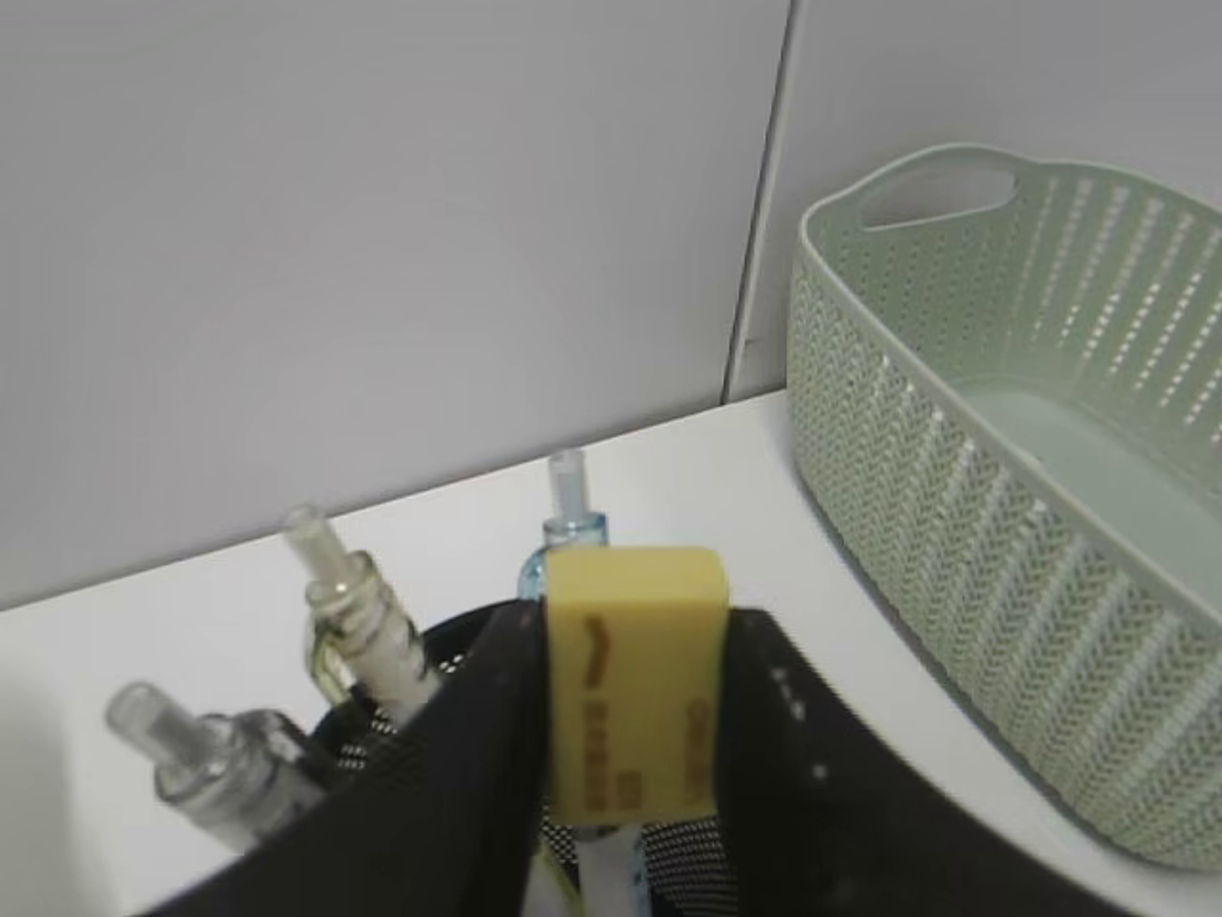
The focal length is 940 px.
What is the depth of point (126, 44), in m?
0.204
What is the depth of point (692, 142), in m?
0.290
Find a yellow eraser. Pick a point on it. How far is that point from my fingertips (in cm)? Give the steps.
Where the fingertips would meet: at (628, 672), depth ≈ 12.0 cm
Yellow eraser: at (631, 677), depth ≈ 10.7 cm
Ahead = object depth - fingertip depth = 10.7 - 12.0 = -1.3 cm
Right of the fingertips ≈ 0.0 cm
Down from the fingertips ≈ -0.3 cm
Distance = √(ahead² + right² + down²) = √((-1.3)² + 0.0² + (-0.3)²) = 1.3 cm
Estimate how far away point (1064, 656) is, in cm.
21.4
